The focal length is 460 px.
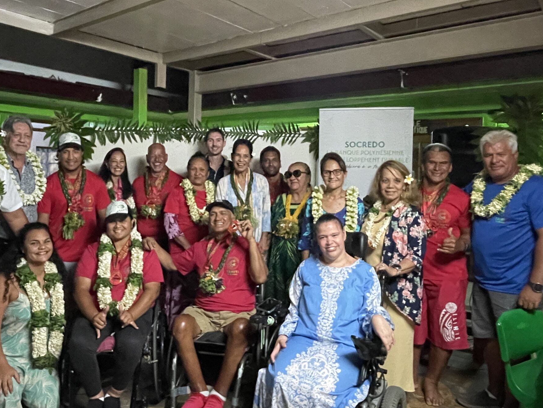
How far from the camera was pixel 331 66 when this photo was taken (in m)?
4.09

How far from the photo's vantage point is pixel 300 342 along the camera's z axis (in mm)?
2480

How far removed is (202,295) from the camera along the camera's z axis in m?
2.97

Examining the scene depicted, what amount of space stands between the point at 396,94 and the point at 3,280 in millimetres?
3507

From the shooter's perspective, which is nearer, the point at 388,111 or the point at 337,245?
the point at 337,245

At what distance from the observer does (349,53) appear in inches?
157

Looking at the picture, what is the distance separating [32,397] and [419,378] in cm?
267

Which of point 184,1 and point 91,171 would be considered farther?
point 91,171

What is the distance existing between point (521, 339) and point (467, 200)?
3.43ft

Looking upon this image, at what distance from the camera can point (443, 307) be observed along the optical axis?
123 inches

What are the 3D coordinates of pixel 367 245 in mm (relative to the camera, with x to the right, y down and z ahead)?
(579, 251, 2909)

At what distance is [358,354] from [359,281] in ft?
1.23

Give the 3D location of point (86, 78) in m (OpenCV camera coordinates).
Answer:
(-1.92, -1.30, 4.52)

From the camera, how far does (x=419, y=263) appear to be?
115 inches

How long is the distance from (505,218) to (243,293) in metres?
1.67

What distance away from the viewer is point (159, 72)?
4525 millimetres

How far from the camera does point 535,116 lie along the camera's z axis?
12.6 ft

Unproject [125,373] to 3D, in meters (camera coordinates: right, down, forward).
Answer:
(-0.83, 0.95, 2.58)

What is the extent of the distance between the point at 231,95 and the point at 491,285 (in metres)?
2.99

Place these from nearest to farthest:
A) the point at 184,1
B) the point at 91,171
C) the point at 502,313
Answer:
the point at 502,313 < the point at 184,1 < the point at 91,171

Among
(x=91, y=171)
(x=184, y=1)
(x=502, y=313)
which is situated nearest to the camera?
(x=502, y=313)

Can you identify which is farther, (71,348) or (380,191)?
(380,191)

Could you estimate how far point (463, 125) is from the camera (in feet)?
15.9
